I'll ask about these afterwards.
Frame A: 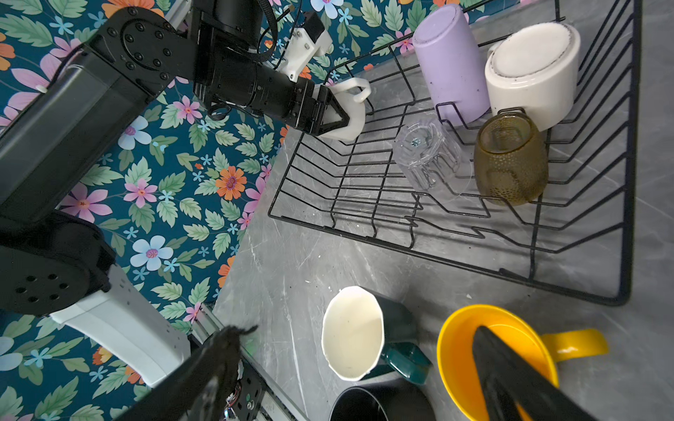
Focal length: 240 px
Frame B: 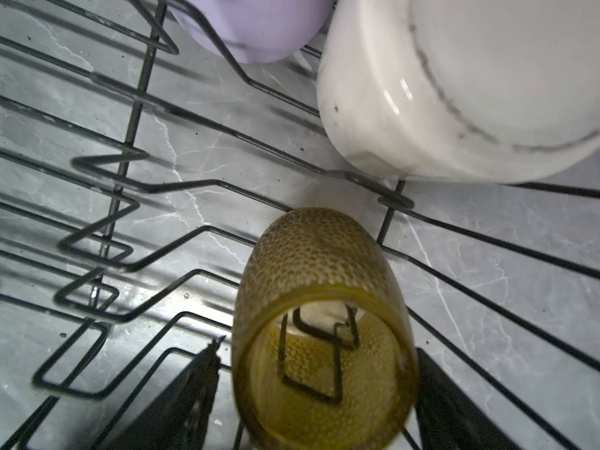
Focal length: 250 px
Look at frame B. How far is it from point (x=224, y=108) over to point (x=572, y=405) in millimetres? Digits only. 341
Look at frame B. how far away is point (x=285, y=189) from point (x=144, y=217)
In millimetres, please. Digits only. 91
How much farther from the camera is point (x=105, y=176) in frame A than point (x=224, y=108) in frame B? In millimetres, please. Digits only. 421
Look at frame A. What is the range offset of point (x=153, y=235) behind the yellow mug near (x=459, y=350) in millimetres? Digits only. 421
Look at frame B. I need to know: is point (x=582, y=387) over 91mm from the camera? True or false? true
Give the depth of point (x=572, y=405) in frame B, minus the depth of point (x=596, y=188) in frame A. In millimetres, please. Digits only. -56
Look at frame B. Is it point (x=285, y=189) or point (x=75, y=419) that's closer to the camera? point (x=285, y=189)
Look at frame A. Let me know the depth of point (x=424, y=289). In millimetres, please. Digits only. 330
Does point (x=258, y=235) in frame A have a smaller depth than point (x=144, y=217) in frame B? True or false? false
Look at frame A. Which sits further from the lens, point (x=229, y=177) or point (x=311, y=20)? point (x=229, y=177)
